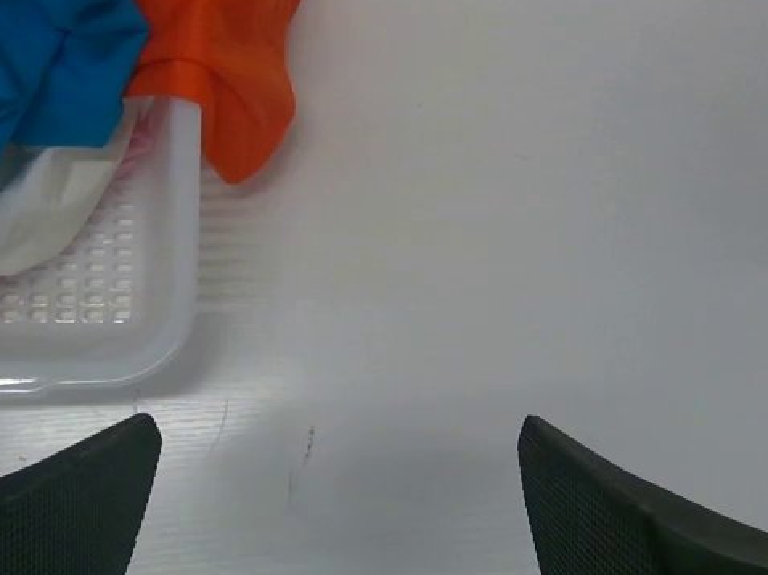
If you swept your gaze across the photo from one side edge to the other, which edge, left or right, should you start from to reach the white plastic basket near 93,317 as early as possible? Left
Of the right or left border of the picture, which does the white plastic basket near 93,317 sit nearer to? Left
